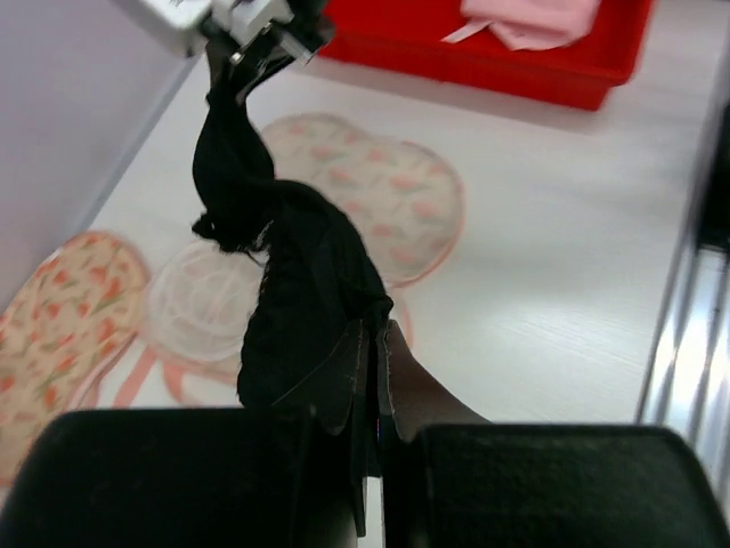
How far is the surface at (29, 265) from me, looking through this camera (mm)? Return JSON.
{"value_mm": 576}

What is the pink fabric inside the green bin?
The bin is red, not green.

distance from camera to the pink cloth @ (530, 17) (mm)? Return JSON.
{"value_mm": 578}

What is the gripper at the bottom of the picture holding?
It is holding a piece of black cloth.

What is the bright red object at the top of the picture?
It is a red plastic tray or bin.

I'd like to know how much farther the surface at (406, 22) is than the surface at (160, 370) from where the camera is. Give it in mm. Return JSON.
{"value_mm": 127}

